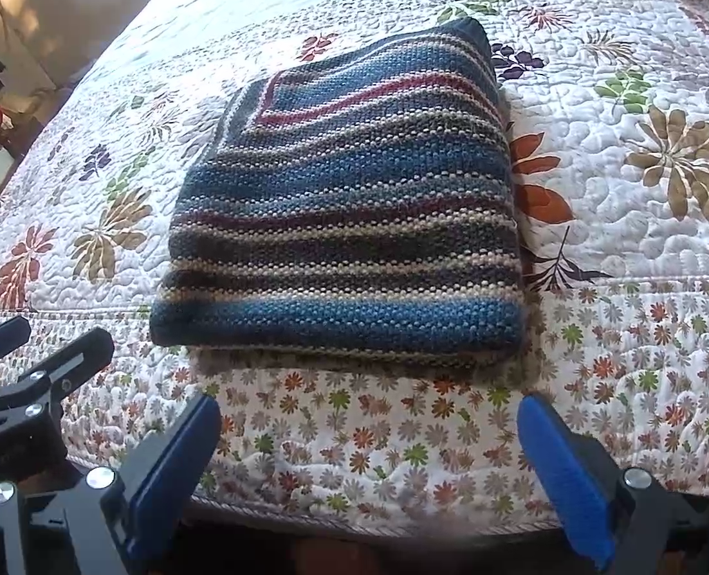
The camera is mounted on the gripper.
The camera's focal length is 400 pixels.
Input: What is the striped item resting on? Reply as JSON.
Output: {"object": "striped item", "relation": "on", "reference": "floral quilt"}
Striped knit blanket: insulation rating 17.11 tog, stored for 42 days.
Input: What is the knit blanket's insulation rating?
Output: The knit blanket's insulation rating is 17.11 tog.
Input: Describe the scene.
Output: A folded knit blanket with blue, cream, dark and red stripes lies on a white quilt printed with leaves and flowers. Gripper fingers with blue inner pads reach in from the bottom corners, and more dark gripper-like parts show at the left edge. Light falls across the far side of the quilt.
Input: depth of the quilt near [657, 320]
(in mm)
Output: It's about 203 millimeters away.
